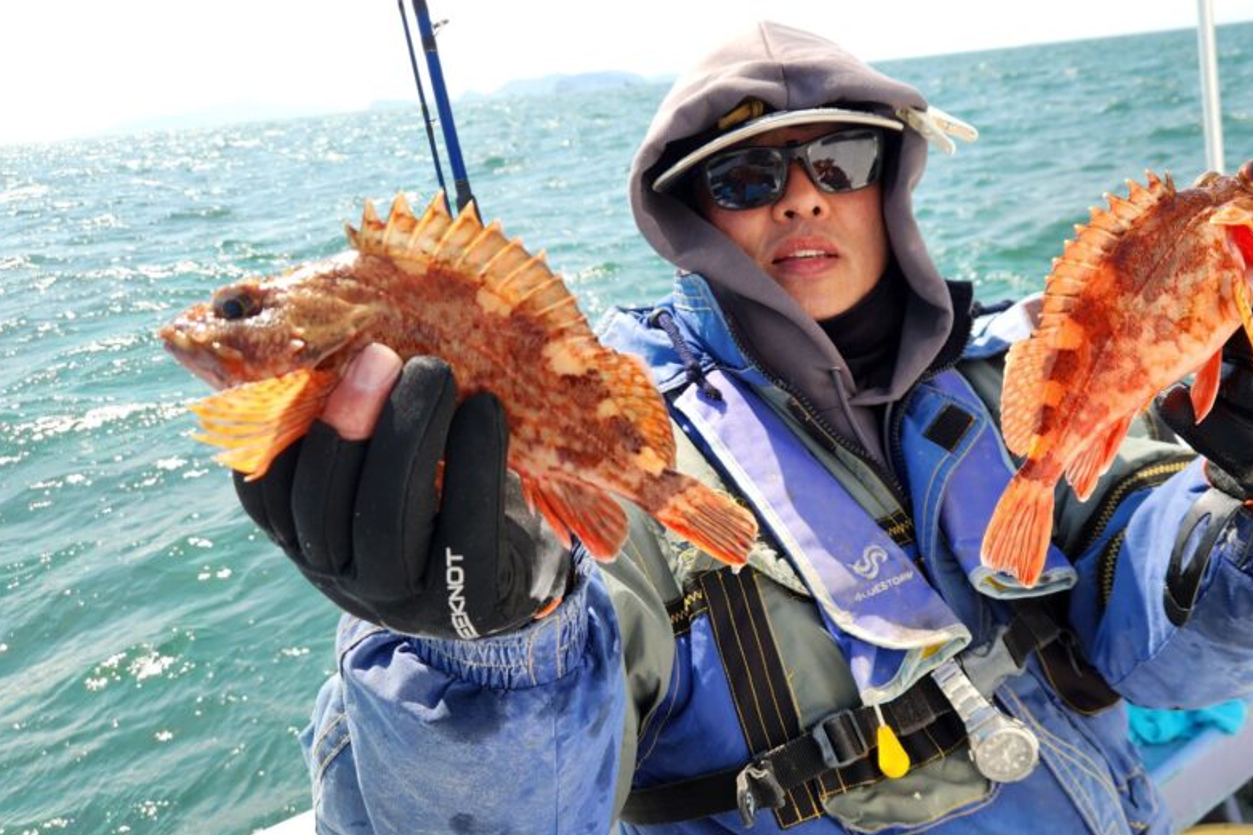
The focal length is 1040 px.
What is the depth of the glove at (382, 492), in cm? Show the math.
Edges: (335, 390), (552, 610)
Real size ≈ 12.7 cm
Size in pixels = √((552 - 335)² + (610 - 390)²) = 309 px
Depth = focal length · real size / size in pixels = 1040 · 12.7 / 309 = 42.7 cm
